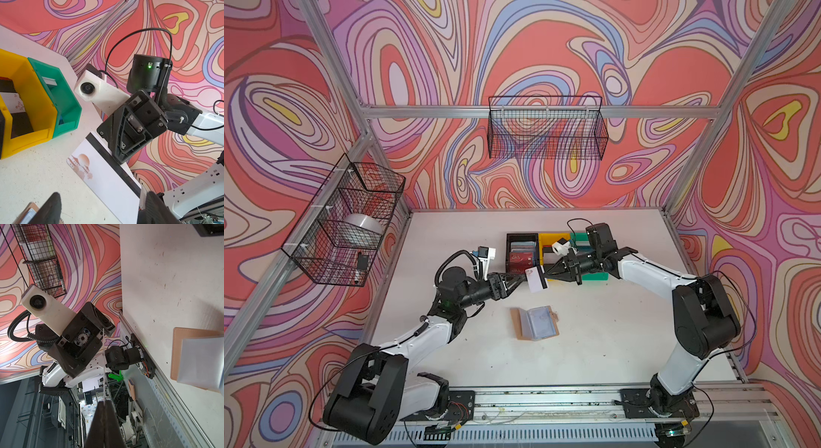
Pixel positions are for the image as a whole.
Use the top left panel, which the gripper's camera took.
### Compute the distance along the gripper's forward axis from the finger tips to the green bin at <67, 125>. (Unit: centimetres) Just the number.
27.2

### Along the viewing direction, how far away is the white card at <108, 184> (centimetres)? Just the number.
12.7

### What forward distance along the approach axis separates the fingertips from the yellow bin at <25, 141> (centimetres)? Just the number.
15.0

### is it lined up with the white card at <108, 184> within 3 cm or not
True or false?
true

